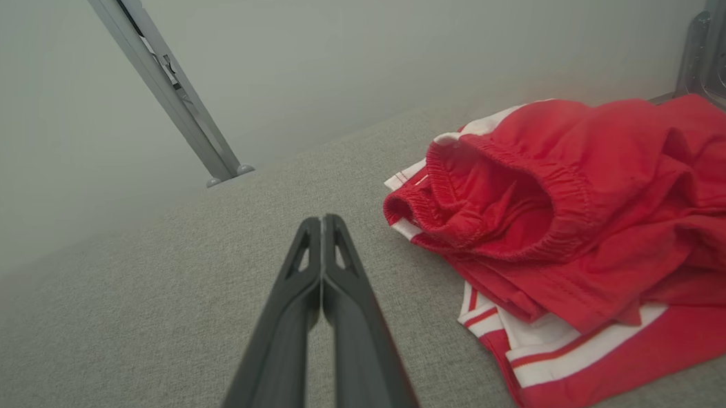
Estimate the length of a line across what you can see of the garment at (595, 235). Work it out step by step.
Real size: about 17.6 cm
Edges: (544, 100), (651, 380)
Size in pixels = sqrt((651 - 544)^2 + (380 - 100)^2) = 300 px
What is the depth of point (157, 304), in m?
0.30
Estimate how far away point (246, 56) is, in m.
0.63
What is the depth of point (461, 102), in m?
0.41
